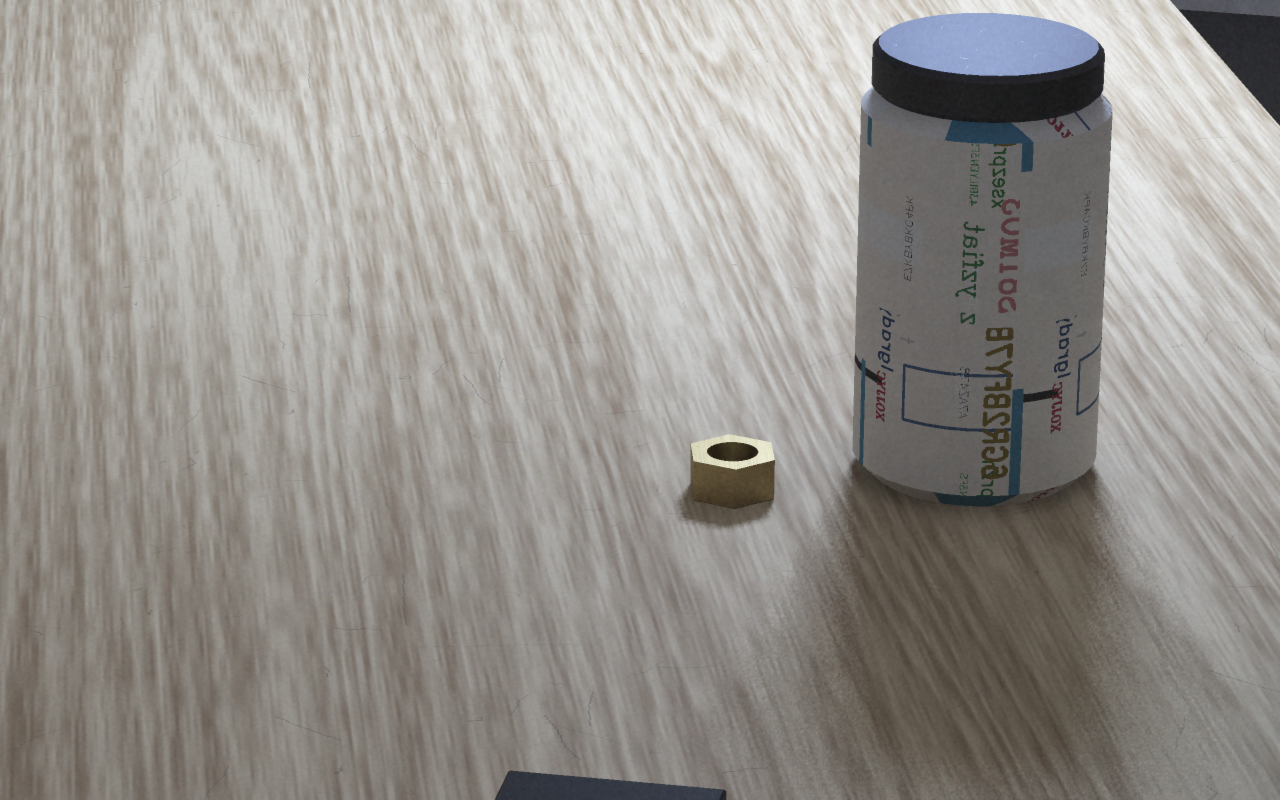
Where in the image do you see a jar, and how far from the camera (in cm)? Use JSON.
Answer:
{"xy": [981, 258], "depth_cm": 129.5}

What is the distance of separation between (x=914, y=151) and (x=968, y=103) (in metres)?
0.023

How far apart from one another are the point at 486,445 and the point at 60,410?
0.477ft

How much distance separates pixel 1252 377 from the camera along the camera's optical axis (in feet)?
4.718

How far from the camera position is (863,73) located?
1764mm

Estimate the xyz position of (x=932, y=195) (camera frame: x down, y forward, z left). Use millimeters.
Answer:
(-63, 1292, -89)

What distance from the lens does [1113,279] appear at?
5.017 ft

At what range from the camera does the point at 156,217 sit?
1588 mm

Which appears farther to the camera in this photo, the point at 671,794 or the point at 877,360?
the point at 877,360

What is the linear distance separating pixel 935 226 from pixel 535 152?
0.393 metres

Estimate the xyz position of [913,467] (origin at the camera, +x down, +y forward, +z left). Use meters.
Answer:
(0.021, 1.327, -0.086)

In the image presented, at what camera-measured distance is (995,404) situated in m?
1.313

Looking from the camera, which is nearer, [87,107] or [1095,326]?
[1095,326]

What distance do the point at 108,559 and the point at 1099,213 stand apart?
0.324 meters

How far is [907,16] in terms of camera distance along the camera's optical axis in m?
1.844

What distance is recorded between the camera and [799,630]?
1.244 meters

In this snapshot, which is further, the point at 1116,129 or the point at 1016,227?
the point at 1116,129

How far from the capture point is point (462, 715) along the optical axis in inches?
46.81
